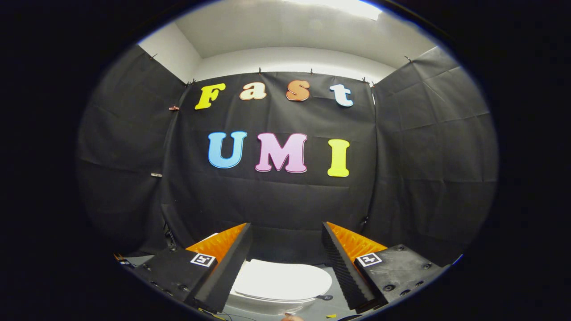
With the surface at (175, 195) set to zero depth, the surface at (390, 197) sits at -15.4 cm.
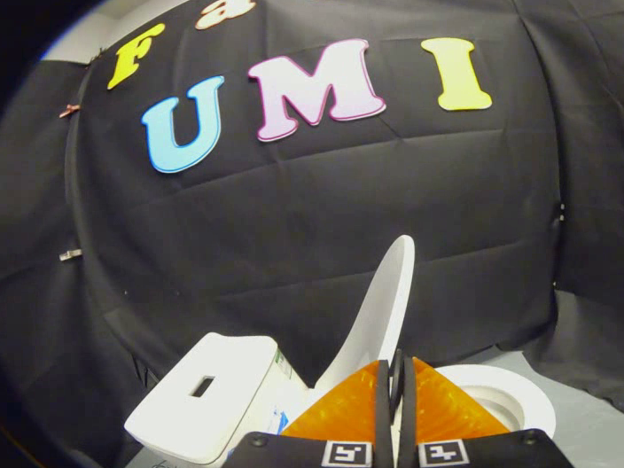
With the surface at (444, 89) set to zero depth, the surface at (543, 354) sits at 19.4 cm.
